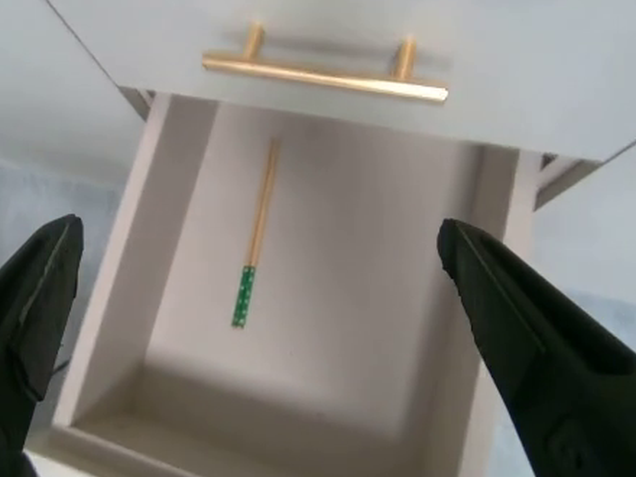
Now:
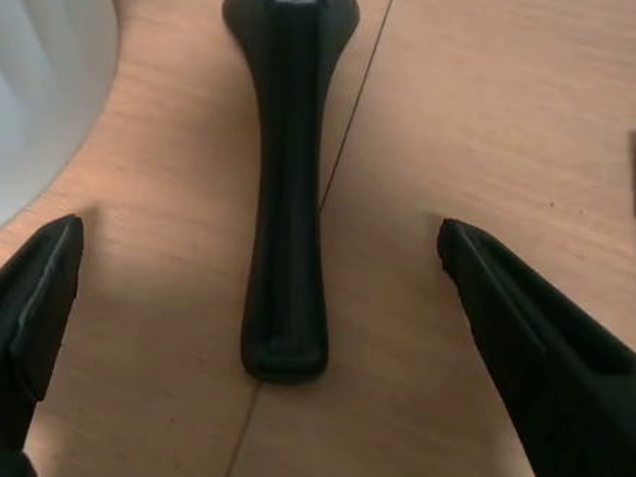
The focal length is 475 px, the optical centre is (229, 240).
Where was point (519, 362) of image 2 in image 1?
on the gripper
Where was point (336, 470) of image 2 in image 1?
out of view
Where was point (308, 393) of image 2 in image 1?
out of view
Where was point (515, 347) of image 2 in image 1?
on the gripper
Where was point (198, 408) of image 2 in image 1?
out of view
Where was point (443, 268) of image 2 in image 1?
on the gripper
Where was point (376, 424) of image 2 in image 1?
out of view
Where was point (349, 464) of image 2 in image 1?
out of view
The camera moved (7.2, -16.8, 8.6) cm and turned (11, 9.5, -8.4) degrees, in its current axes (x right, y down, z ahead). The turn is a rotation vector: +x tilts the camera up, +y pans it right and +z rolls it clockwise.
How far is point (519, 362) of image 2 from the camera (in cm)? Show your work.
In image 1: it moves with the camera, so can't triangulate
Depth by eye ~ 9.1 cm
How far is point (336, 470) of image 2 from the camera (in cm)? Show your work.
In image 1: out of view, so can't triangulate
Depth by eye ~ 12.3 cm
